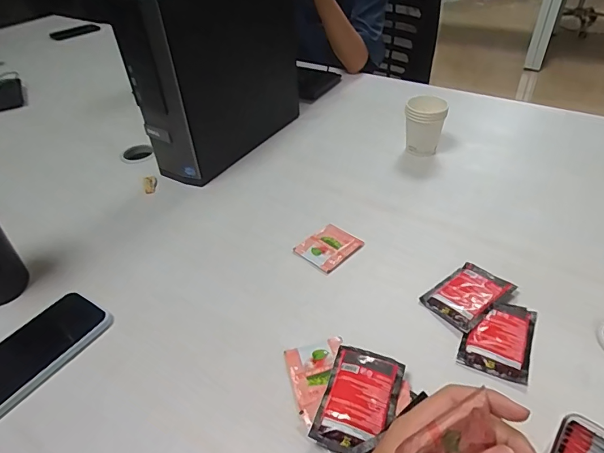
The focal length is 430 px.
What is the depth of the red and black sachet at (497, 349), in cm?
46.0
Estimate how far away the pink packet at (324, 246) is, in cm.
58.2
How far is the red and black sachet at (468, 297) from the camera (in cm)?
50.3
